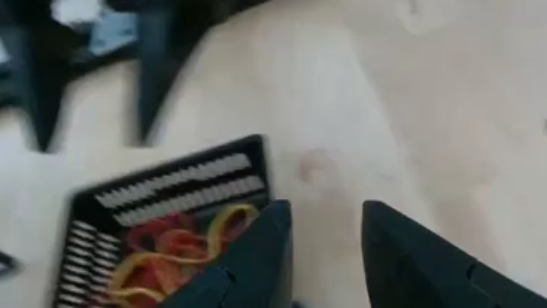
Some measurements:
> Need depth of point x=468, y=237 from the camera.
29.7 centimeters
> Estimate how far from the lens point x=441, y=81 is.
36.9 centimeters
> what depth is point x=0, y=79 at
57.2 centimeters
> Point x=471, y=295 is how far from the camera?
6.5 centimeters
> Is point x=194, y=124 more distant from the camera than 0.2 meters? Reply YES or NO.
YES
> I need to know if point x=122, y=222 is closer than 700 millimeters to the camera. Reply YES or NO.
YES
